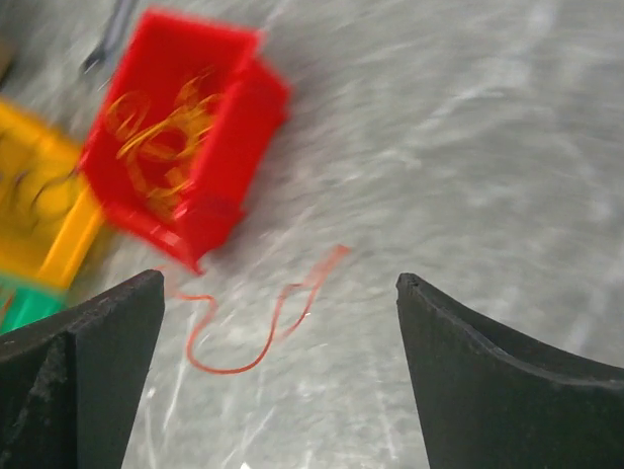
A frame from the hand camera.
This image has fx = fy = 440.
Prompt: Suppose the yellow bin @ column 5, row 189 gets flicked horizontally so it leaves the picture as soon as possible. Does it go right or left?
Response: left

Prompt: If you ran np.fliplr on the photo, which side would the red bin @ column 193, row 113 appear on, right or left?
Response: right

